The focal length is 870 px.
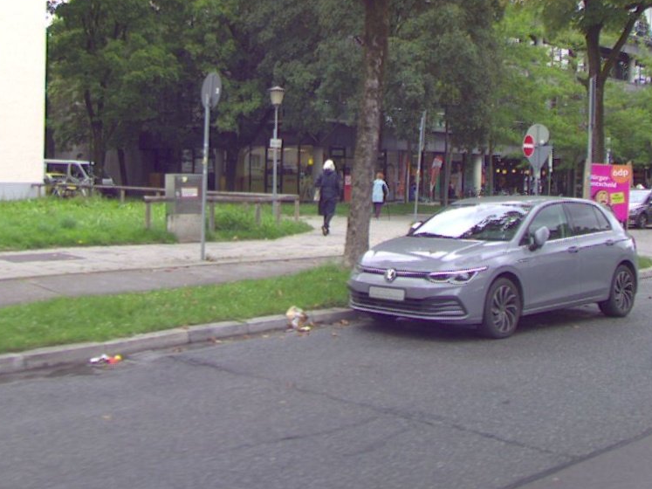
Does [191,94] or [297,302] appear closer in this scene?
[297,302]

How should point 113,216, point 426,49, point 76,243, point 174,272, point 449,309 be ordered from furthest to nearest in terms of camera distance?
point 426,49 > point 113,216 > point 76,243 > point 174,272 > point 449,309

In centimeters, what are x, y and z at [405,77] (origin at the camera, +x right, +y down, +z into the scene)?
(260, -538, 2919)

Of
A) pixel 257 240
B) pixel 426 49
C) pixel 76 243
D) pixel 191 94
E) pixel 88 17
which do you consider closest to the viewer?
pixel 76 243

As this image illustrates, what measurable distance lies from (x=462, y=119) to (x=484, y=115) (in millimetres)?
835

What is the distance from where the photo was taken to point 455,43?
96.9 feet

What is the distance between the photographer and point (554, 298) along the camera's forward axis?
10083 millimetres

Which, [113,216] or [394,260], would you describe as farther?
[113,216]

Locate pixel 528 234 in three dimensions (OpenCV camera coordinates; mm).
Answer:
(2217, -124, 10010)

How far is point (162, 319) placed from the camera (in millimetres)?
8898

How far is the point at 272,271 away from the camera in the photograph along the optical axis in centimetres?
1273

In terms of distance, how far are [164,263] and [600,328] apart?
240 inches

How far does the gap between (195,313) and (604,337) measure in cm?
425

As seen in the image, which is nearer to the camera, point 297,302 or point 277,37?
point 297,302

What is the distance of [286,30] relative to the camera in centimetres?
4082

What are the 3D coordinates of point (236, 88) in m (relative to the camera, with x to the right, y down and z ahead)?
(-3.78, -6.30, 36.01)

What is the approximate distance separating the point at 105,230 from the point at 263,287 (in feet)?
20.0

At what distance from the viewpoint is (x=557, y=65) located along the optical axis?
44.7 metres

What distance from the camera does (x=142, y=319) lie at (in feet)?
29.1

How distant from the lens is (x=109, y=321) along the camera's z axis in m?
8.58

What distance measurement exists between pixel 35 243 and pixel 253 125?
1157 inches

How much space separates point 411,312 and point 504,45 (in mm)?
34374

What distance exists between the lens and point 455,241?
9.72 meters
